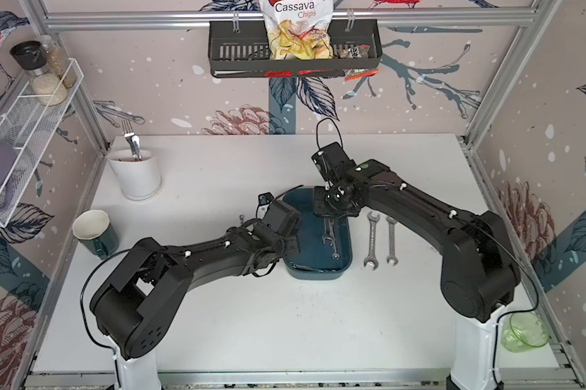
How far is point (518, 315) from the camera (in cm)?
79.8
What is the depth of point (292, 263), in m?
0.950
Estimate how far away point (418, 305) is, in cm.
90.3
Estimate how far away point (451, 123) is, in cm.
123.7
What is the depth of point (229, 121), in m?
1.237
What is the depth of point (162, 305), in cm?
48.0
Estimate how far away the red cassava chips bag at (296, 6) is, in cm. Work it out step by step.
Physical size ~ 16.1 cm
Opposite edges: (259, 9), (332, 3)
Size in the image = sqrt((332 - 259)**2 + (9 - 3)**2) = 73 px
Focal length ~ 390 px
Distance = focal length * physical size / size in the image = 390 * 16.1 / 73 = 86.0 cm
